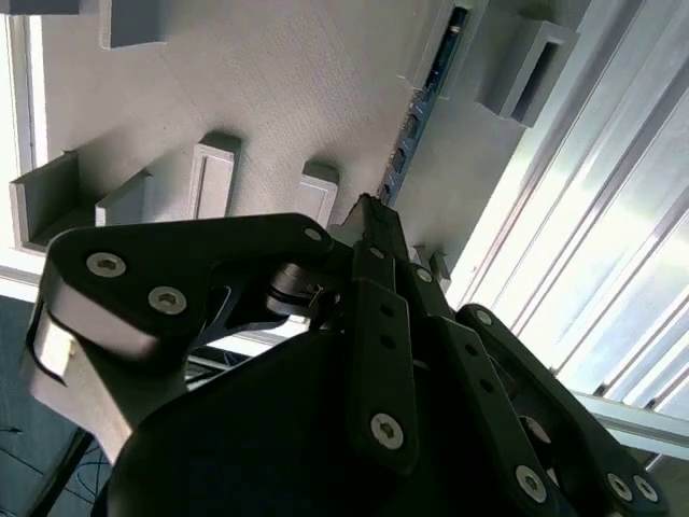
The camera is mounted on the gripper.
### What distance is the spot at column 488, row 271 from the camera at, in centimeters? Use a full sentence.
The spot at column 488, row 271 sits 23.4 cm from the camera.

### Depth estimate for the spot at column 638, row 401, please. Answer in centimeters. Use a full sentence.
The camera sees the spot at column 638, row 401 at a depth of 28.2 cm.

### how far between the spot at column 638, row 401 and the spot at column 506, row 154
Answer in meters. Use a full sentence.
Taking depth into account, the spot at column 638, row 401 and the spot at column 506, row 154 are 0.209 m apart.

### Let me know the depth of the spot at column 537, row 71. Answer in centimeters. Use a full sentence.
From the lens, the spot at column 537, row 71 is about 15.8 cm away.

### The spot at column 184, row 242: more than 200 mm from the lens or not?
no

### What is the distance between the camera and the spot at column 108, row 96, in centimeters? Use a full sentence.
The spot at column 108, row 96 sits 18.4 cm from the camera.

